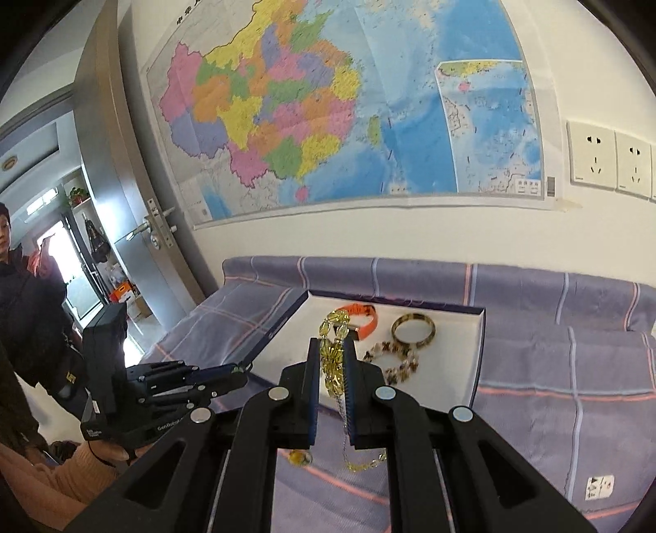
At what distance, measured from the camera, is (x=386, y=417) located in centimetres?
6.7

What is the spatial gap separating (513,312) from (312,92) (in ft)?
1.483

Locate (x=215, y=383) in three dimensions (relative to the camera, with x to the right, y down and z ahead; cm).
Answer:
(-10.8, 9.4, 20.7)

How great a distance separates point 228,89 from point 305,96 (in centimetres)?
20.0

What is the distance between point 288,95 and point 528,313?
20.21 inches

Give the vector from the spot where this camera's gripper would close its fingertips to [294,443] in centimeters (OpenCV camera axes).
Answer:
(-1.1, 0.9, -6.8)

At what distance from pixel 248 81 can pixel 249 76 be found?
0.038 feet

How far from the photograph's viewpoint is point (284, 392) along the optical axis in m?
0.075

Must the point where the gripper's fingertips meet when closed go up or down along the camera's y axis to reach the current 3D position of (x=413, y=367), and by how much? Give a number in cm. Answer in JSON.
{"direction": "down", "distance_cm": 6.4}

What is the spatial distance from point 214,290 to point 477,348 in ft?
3.001

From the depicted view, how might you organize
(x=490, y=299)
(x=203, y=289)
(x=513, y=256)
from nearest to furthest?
(x=513, y=256), (x=490, y=299), (x=203, y=289)

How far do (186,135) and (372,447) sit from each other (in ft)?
2.459

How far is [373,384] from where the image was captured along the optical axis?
83 mm

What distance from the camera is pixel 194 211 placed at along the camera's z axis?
2.262 ft

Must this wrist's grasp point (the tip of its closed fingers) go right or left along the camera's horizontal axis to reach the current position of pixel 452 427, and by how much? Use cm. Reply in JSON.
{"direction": "right", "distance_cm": 3.4}

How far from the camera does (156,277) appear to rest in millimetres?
834

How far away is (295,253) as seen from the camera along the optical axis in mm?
557

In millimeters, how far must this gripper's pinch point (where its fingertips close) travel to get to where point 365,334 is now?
227

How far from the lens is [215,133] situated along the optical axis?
46.1 centimetres

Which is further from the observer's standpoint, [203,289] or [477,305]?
[203,289]

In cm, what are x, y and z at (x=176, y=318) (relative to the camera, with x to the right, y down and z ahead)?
(-68.9, 15.5, 97.6)

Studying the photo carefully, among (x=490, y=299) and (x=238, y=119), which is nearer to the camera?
(x=490, y=299)

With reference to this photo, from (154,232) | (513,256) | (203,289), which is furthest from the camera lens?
(203,289)

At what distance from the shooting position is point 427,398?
0.803 feet

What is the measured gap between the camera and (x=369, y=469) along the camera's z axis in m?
0.198

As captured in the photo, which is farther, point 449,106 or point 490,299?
point 490,299

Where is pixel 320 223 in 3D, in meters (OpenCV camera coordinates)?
(-0.018, -0.116, 0.473)
